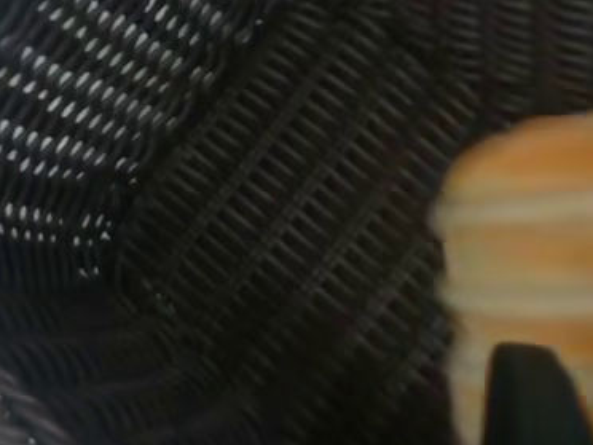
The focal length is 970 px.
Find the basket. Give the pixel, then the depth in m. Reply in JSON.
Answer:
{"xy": [90, 102], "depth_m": 0.324}

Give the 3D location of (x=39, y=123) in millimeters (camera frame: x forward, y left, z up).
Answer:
(314, 84, 32)

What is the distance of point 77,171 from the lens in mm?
338

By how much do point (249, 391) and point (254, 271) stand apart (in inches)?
1.59

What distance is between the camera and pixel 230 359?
33.3cm

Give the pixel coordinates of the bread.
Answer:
(582, 248)

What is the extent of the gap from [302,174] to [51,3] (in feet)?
0.338

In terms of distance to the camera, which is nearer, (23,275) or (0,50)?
(0,50)

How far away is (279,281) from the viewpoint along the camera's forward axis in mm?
334

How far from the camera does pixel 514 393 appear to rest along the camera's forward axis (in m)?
0.112

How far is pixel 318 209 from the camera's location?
335mm

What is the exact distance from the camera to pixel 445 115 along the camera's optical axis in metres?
0.325

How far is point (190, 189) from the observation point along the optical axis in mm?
353

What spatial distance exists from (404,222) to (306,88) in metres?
0.062

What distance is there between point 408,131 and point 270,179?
5.2 centimetres

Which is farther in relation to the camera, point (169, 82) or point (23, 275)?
point (169, 82)

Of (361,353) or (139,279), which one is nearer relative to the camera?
(361,353)

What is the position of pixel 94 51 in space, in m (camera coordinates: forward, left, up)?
(0.313, 0.066, 0.056)

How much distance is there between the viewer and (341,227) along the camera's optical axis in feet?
1.084
